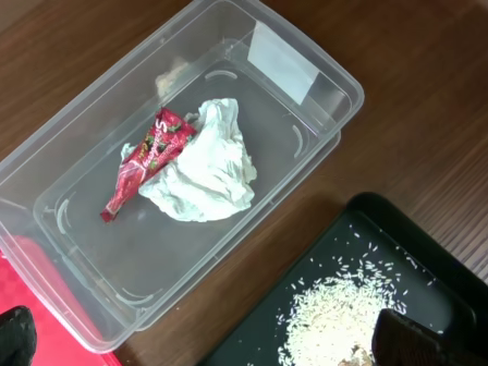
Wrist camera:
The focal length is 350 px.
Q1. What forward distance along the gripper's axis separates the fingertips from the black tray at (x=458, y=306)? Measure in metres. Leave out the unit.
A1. 0.211

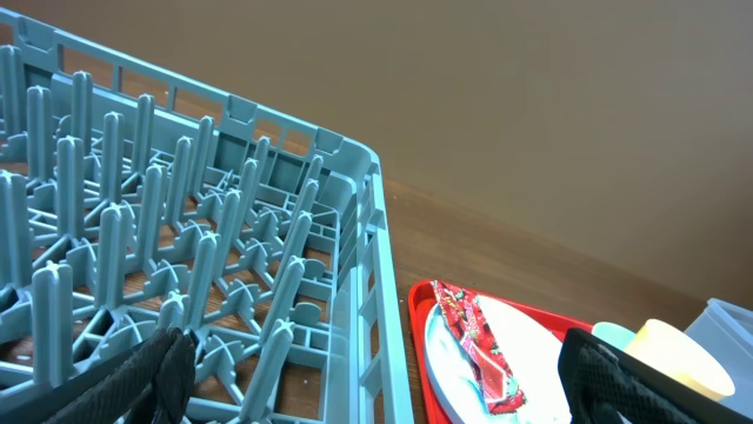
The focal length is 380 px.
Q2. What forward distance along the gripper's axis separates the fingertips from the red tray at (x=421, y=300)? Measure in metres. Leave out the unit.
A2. 0.244

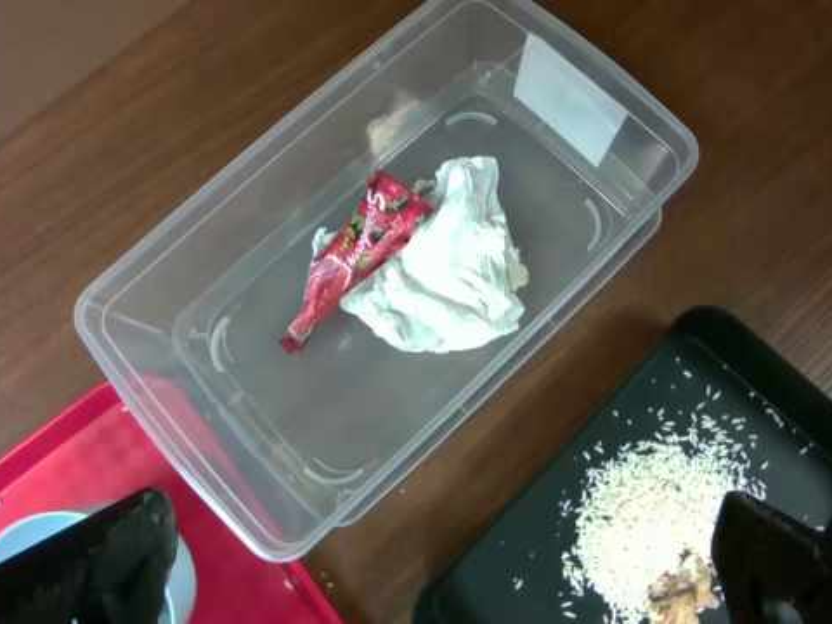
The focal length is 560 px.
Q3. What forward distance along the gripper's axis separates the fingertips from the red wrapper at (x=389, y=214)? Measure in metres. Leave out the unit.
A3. 0.300

